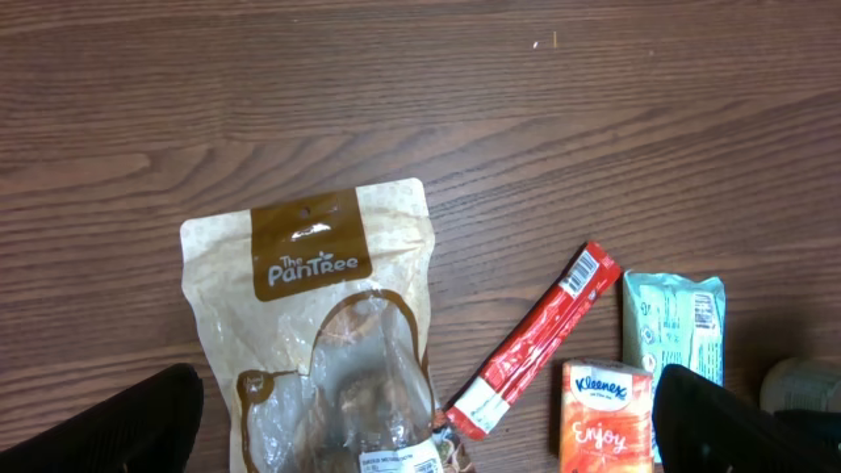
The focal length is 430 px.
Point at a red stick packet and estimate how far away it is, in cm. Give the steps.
Position in the image: (509, 369)
Edges: (460, 430), (606, 254)
Size in pixels = sqrt((606 - 460)^2 + (430 - 254)^2) = 229 px
Real size ≈ 15.8 cm
Depth = focal length * real size / size in pixels = 430 * 15.8 / 229 = 29.7 cm
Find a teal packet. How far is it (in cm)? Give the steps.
Position in the image: (673, 326)
Edges: (623, 331), (723, 331)
Size in pixels = 723 - 623 = 100 px
Real size ≈ 7.3 cm
Depth = focal length * real size / size in pixels = 430 * 7.3 / 100 = 31.4 cm
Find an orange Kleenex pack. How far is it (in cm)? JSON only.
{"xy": [609, 401], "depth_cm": 26.7}
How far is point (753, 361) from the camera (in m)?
0.325
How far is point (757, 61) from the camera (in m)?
0.347
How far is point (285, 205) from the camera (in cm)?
28.0
